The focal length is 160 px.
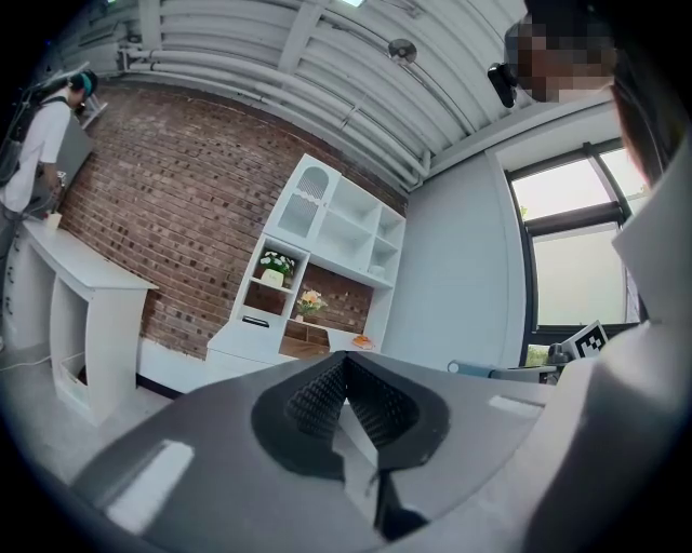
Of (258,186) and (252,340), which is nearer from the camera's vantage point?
(252,340)

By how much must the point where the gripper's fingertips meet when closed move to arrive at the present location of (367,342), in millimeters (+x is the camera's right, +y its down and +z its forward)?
(153, 473, 1068)

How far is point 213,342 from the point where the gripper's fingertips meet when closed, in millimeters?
559

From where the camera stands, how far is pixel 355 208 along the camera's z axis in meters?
1.419

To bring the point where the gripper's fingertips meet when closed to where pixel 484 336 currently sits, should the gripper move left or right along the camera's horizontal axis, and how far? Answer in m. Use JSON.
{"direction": "right", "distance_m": 0.936}

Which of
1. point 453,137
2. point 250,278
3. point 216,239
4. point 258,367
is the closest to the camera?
point 258,367

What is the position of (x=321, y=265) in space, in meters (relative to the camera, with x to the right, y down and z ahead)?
(-0.178, -0.064, 1.190)

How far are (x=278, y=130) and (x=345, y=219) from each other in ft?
3.937

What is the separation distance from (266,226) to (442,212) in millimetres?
1650

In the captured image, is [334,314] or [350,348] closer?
[350,348]

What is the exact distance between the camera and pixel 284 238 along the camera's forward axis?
2.880 ft

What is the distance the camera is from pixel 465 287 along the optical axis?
1.106 meters

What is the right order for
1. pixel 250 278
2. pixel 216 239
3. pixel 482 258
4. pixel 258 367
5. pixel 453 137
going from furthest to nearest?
pixel 453 137 → pixel 482 258 → pixel 216 239 → pixel 250 278 → pixel 258 367

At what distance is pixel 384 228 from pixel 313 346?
52.55 inches

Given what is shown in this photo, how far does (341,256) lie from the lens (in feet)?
4.363

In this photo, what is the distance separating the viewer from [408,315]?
1.470m

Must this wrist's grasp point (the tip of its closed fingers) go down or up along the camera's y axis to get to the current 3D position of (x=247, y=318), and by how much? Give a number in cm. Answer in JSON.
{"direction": "down", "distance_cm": 20.2}

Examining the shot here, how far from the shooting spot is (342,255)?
1.334m

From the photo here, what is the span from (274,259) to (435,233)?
1.500 metres

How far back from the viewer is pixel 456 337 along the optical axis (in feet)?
3.392

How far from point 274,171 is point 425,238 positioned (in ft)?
5.193

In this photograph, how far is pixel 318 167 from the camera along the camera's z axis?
1018 millimetres

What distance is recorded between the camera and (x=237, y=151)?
3.334 ft

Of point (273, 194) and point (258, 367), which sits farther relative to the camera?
point (273, 194)

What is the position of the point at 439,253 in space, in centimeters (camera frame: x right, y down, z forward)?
(88.0, -19.4, 140.7)

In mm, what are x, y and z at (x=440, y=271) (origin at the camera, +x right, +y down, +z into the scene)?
(848, -20, 1342)

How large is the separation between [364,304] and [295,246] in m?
0.878
